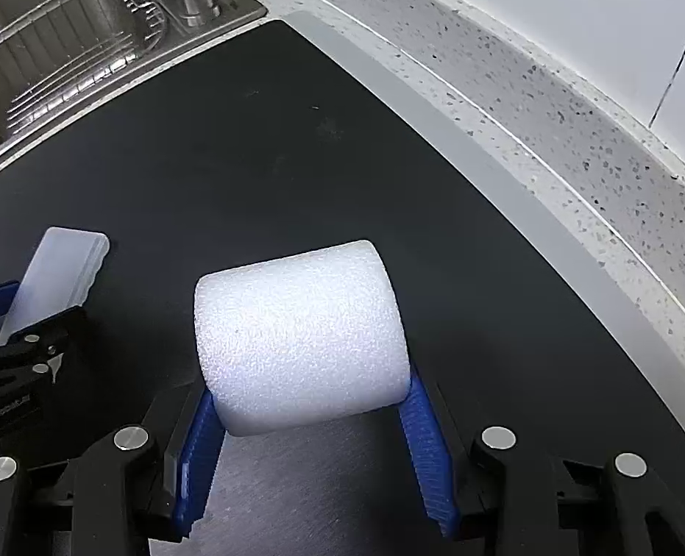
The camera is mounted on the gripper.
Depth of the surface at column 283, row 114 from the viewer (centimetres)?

Maybe 27.9 centimetres.

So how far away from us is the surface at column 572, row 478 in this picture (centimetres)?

Approximately 7.5 centimetres.

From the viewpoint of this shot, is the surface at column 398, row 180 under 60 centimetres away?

Yes

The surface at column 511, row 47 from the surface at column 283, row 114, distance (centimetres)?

15.0 centimetres

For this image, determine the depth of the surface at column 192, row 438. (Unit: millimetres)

Roughly 82 millimetres.

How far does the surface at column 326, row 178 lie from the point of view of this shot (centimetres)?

It's 25.2 centimetres away.

